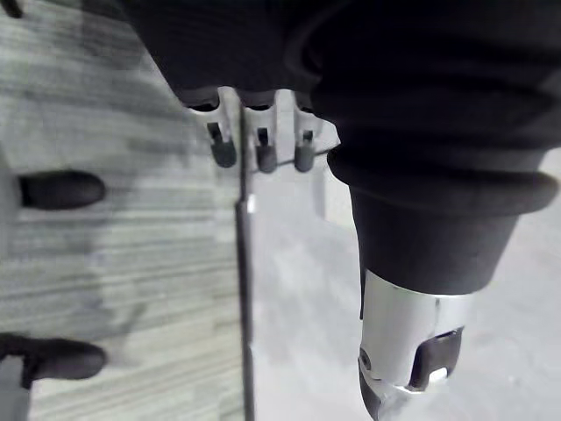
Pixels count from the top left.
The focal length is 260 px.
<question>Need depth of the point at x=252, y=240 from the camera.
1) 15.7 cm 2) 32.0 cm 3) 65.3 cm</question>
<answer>3</answer>
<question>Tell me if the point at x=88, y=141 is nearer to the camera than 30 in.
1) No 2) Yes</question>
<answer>2</answer>
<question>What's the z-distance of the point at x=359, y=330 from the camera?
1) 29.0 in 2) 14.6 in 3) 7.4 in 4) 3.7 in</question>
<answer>2</answer>
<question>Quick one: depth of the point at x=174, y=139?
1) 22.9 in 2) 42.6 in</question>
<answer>1</answer>
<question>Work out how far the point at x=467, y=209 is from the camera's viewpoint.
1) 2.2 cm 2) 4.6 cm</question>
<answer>2</answer>
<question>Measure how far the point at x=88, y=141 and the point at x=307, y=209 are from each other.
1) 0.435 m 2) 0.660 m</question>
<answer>1</answer>
